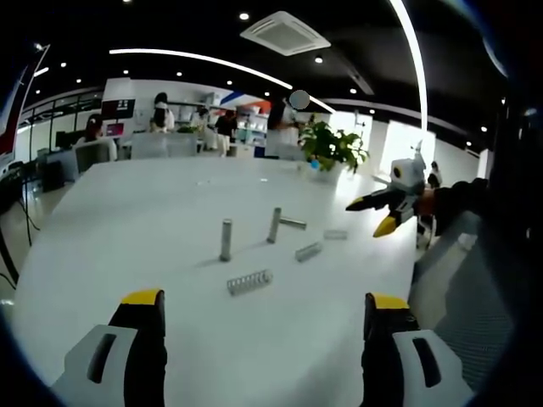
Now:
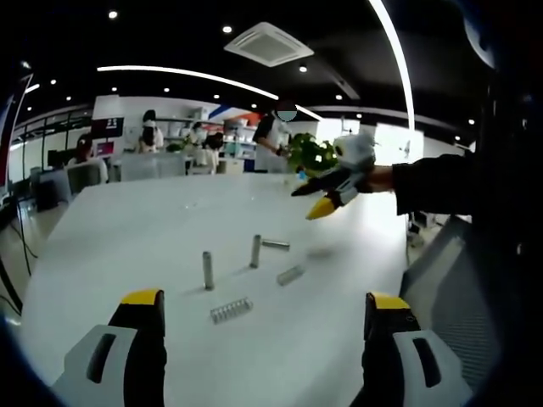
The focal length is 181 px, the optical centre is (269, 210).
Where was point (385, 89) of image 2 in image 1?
[400, 87]
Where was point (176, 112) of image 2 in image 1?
[188, 96]
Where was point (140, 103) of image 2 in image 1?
[152, 86]
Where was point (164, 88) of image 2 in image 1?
[176, 72]
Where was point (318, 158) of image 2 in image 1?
[332, 147]
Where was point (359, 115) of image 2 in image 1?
[372, 111]
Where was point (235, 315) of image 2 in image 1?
[253, 288]
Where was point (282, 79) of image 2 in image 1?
[297, 69]
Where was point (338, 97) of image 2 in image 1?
[353, 91]
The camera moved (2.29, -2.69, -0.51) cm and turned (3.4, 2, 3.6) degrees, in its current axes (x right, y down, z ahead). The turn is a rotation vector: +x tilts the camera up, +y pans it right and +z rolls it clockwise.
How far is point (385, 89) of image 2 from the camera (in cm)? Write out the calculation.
Same point in image 1: (400, 87)
Lens distortion: too large to triangulate
Depth by eye: about 263.6 cm
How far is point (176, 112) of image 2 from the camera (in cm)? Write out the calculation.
Same point in image 1: (188, 96)
Lens distortion: too large to triangulate
Depth by eye: about 383.8 cm
